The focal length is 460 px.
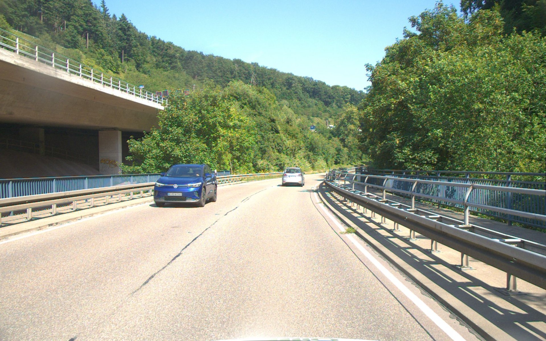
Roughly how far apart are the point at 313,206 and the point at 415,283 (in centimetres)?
1177

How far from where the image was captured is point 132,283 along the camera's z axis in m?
5.85

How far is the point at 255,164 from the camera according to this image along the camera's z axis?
7800cm

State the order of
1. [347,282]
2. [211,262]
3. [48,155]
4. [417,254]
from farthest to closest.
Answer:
[48,155]
[417,254]
[211,262]
[347,282]

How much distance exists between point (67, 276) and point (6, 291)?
0.83 m

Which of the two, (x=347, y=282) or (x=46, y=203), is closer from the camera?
(x=347, y=282)

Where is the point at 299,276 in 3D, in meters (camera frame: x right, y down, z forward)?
(0.31, 1.47, 6.49)

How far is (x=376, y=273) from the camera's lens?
6.65 m

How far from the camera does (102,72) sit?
1668 inches

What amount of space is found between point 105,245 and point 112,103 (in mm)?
48520

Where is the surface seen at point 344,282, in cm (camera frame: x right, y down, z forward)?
(90, 148, 621)

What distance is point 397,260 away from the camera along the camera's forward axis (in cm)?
745

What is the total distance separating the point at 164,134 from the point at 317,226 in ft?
85.8

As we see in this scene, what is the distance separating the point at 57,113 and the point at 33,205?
116 ft

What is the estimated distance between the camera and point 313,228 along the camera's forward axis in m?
11.5

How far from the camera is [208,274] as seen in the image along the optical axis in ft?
21.5

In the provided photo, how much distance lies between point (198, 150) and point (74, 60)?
1188 centimetres

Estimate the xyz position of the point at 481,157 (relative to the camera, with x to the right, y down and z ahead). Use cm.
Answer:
(673, -34, 1516)

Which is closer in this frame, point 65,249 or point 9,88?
point 65,249

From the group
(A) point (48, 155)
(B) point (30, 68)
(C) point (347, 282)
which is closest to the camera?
(C) point (347, 282)

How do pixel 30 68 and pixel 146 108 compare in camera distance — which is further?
pixel 146 108

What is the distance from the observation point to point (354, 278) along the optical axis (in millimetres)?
6335

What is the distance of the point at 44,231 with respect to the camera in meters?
10.4
